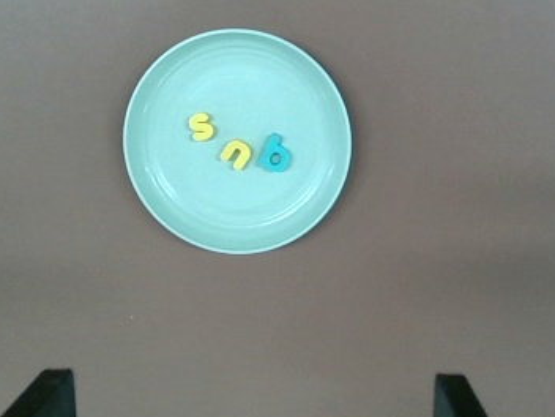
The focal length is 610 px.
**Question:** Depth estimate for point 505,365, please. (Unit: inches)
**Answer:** 23.8

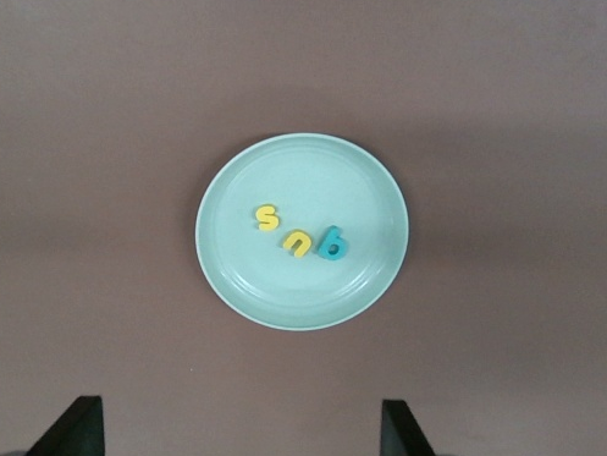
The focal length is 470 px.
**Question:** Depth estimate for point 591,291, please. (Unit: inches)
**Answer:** 20.3

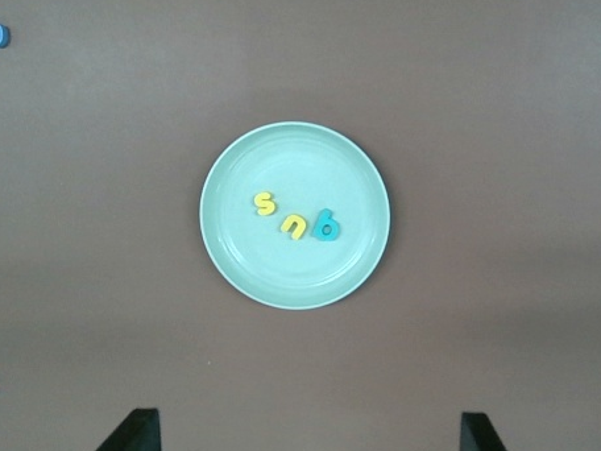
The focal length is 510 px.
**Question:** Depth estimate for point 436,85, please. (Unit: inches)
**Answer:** 20.6

